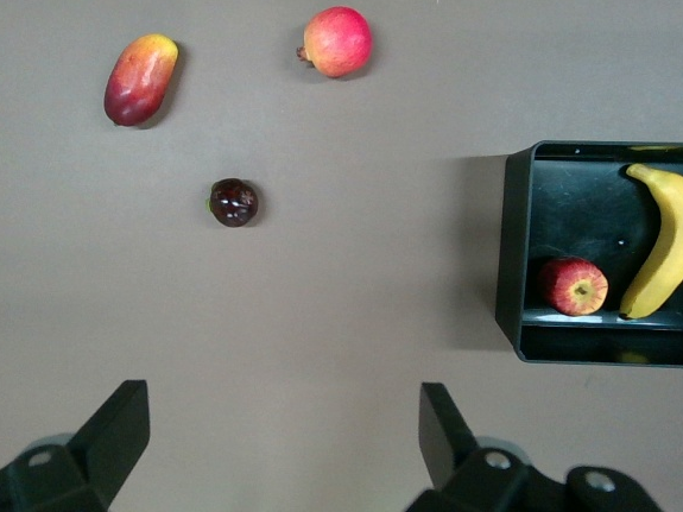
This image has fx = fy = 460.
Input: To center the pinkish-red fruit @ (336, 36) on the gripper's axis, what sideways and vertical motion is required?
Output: 3.6 cm to the right, 24.7 cm up
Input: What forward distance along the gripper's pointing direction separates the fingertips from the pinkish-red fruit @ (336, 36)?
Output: About 36.5 cm
